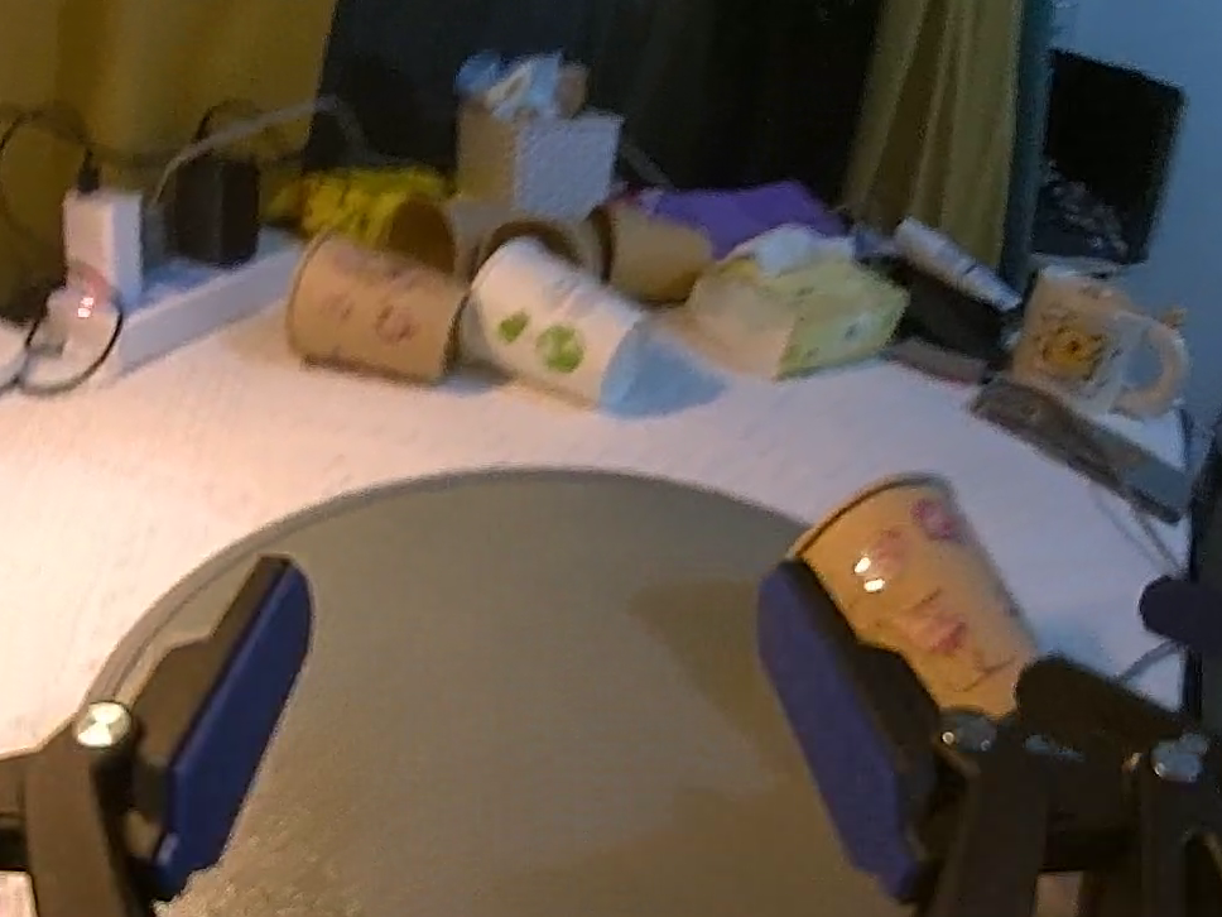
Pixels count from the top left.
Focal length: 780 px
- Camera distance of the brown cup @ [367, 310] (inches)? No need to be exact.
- 15 in
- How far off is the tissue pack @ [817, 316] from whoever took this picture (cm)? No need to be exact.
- 44 cm
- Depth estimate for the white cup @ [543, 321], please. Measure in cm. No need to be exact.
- 38 cm
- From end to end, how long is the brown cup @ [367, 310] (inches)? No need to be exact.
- 3 in
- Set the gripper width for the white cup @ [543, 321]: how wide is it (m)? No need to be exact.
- 0.06 m
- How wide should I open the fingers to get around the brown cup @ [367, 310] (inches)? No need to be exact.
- 2 in
